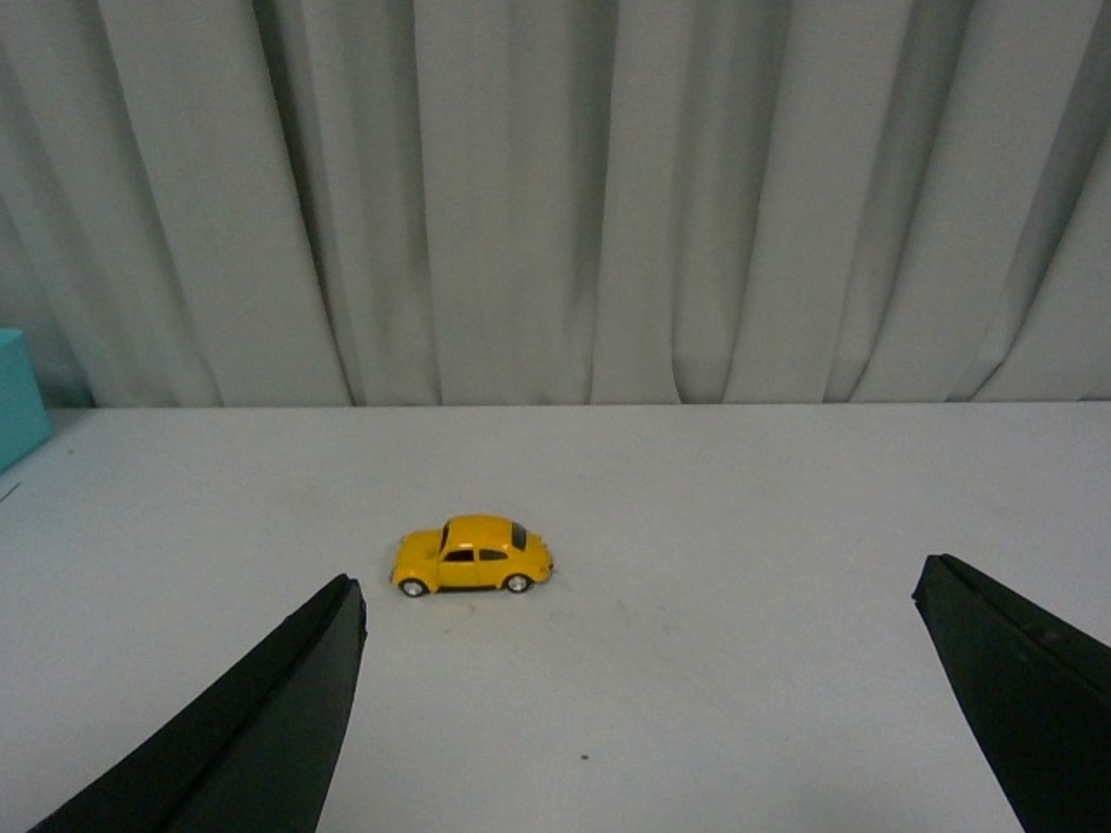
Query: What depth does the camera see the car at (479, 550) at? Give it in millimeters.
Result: 424 millimeters.
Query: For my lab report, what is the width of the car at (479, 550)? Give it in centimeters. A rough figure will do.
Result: 5 centimeters.
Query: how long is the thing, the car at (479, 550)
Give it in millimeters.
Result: 97 millimeters.
